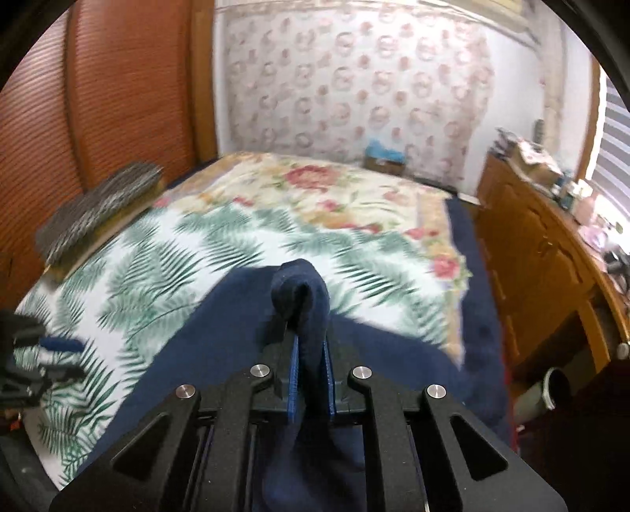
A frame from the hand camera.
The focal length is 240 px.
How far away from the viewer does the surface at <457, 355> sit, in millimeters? Maybe 475 mm.
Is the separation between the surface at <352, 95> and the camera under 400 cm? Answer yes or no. yes
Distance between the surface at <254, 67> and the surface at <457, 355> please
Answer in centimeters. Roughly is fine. Straight line: 235 cm.
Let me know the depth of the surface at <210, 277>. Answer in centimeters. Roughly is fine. Looks like 29 cm.
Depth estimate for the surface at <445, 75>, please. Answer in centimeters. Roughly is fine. About 120 cm.
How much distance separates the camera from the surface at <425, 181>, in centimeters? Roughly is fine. 174 cm.
